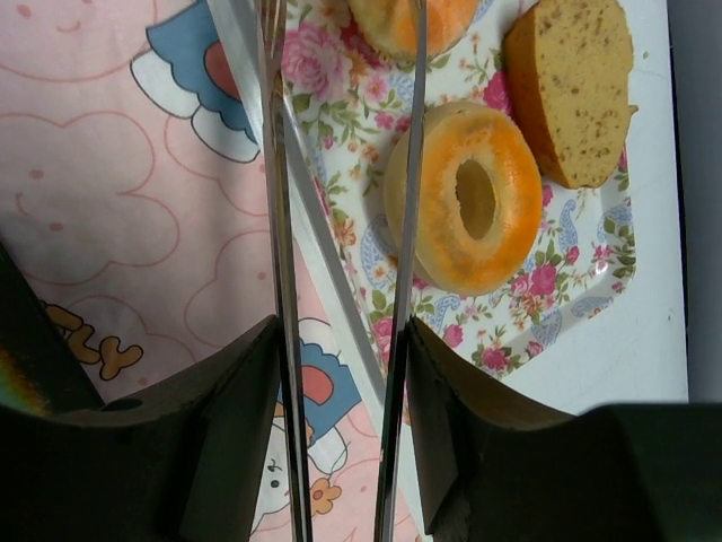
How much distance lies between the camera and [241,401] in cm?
9.8

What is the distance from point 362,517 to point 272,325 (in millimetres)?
196

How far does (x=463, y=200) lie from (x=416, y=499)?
0.651ft

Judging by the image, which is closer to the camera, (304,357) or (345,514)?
(304,357)

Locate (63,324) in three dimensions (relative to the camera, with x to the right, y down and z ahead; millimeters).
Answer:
(-122, 19, 179)

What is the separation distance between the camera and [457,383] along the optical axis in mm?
88

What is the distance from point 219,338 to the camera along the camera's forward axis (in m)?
0.210

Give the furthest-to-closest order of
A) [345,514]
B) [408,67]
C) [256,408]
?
[345,514]
[408,67]
[256,408]

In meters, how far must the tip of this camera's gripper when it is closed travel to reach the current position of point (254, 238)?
0.081

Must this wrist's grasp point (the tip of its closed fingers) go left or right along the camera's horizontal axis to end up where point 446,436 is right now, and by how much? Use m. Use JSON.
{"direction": "right", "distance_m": 0.021}

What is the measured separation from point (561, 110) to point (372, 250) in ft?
0.427

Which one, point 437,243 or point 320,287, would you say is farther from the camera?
point 320,287

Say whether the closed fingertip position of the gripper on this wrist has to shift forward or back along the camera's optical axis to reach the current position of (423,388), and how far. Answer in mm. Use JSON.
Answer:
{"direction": "back", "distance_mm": 45}

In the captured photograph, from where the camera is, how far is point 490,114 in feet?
0.670

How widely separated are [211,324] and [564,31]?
236 millimetres

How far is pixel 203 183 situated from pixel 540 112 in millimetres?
180

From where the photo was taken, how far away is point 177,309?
0.199m

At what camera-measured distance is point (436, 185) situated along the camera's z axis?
20.0 cm

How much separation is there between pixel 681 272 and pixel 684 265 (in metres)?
0.030

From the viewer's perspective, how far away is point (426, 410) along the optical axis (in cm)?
9.8

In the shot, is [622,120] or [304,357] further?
[622,120]

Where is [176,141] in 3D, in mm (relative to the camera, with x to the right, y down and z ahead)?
(-78, -57, 185)

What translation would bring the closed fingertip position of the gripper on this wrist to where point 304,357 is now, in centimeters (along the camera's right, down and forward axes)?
(-2.4, 2.5, 8.3)

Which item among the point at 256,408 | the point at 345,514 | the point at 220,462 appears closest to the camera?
the point at 220,462

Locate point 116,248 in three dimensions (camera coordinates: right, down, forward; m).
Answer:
(-0.102, -0.012, 0.183)

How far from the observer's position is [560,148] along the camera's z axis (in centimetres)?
24.8

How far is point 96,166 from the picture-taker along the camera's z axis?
174mm
